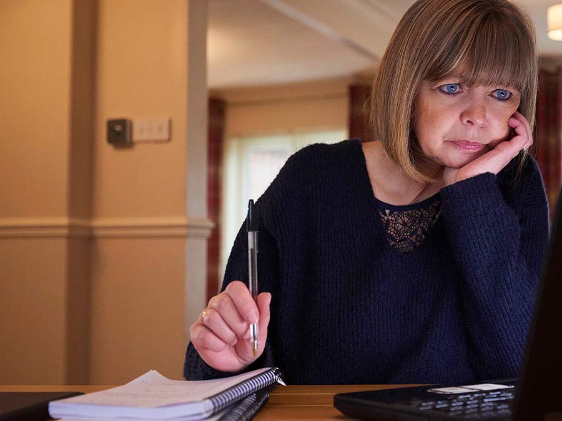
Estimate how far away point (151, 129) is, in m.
3.07
